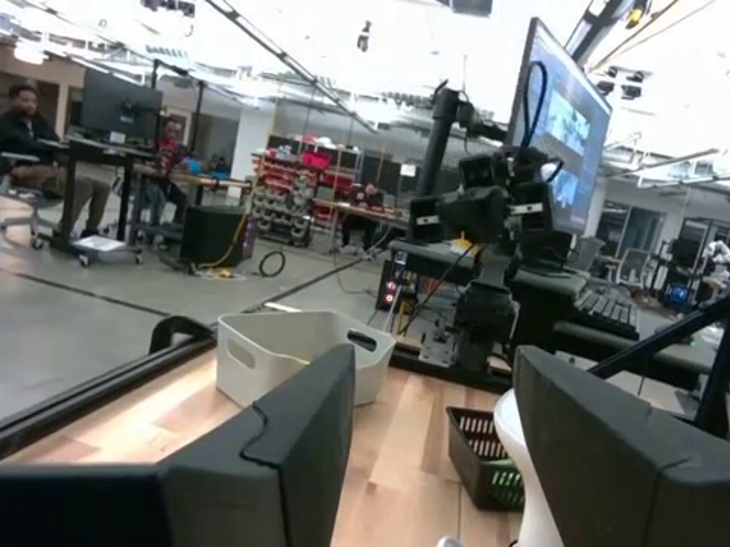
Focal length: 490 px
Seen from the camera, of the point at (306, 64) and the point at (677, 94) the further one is the point at (306, 64).
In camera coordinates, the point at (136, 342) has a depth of 7 feet.
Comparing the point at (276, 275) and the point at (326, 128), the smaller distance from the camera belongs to the point at (276, 275).
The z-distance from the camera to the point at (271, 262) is 12 feet.
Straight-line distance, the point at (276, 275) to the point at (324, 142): 5 feet.
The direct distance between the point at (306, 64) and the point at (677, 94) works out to 10 feet.
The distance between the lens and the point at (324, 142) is 14 feet.
